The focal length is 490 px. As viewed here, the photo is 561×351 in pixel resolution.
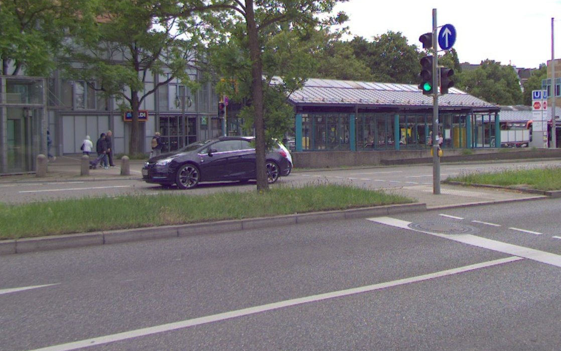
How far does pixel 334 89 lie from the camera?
27.0 m

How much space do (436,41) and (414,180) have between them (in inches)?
171

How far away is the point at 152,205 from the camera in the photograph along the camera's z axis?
7.51m

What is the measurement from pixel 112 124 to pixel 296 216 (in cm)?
2925

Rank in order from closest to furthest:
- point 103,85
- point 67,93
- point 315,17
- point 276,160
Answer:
point 315,17, point 276,160, point 103,85, point 67,93

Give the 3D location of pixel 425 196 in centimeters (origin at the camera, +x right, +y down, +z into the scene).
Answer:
(311, 41, 1062)

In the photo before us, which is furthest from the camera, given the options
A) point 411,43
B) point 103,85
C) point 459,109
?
point 411,43

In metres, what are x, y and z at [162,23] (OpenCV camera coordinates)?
(-1.94, -2.40, 7.95)

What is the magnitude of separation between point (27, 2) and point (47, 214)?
69.9 ft

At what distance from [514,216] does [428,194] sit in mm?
2445

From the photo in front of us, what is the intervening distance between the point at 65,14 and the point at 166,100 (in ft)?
37.8

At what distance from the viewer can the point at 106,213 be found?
693 cm

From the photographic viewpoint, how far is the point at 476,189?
11793mm

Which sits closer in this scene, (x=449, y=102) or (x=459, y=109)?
(x=449, y=102)

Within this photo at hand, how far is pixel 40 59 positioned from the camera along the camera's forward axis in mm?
20260

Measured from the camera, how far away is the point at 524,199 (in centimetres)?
1053

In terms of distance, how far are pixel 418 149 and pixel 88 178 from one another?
18765 mm

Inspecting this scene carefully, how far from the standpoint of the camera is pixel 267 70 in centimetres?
914

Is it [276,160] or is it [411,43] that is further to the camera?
[411,43]

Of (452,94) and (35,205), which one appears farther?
(452,94)

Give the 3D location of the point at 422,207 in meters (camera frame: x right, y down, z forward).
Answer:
(2.68, 0.57, 9.36)

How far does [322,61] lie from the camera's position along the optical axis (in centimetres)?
3535

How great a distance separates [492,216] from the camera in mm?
8622
